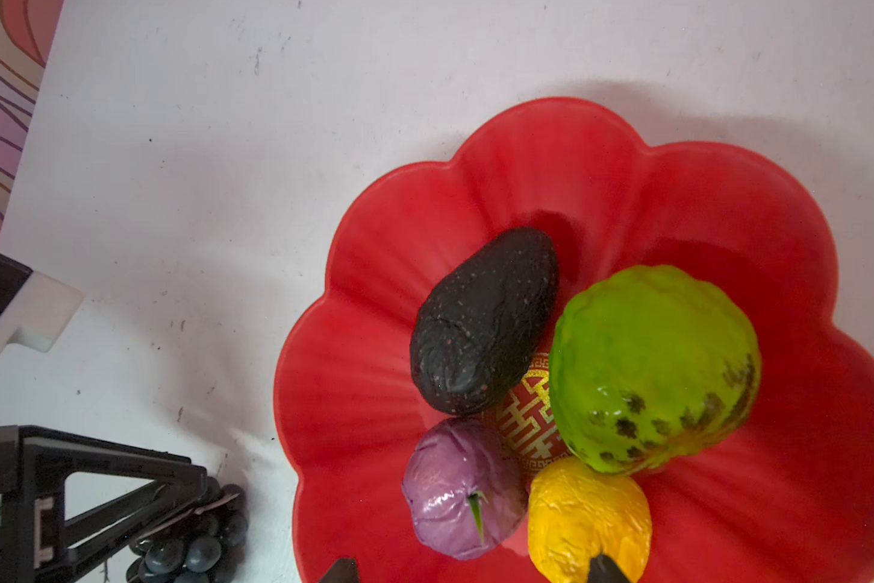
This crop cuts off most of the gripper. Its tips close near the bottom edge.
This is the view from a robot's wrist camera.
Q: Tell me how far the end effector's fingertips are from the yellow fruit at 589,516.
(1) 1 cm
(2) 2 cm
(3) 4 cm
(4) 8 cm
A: 4
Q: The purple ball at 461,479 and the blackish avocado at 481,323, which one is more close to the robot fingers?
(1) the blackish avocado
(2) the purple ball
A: 2
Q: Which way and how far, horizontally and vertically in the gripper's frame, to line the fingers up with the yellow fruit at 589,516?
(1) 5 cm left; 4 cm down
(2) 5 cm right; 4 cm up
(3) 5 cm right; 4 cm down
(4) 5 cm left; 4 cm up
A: 3
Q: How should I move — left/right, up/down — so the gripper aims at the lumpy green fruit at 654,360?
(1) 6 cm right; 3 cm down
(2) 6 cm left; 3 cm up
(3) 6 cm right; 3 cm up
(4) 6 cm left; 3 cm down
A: 3
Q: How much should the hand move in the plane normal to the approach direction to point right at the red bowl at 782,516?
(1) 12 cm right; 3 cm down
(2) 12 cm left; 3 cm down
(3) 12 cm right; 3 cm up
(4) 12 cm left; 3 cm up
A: 1
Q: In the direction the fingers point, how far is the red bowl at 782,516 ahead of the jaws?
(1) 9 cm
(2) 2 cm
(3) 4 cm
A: 3
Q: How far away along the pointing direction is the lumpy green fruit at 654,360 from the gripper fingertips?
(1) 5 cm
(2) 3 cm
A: 1
